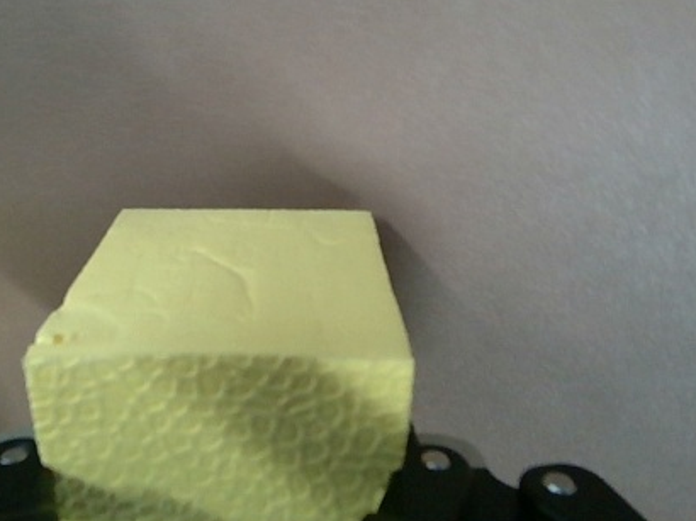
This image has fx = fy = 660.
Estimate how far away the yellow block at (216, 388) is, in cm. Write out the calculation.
True span ~ 5.9 cm
Edges: (28, 388), (411, 388)
Apparent span = 411 - 28 = 383 px
Depth = focal length * true span / apparent span = 660 * 5.9 / 383 = 10.2 cm
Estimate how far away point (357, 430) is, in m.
0.104
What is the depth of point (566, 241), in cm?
16.2
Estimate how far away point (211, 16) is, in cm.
16.2
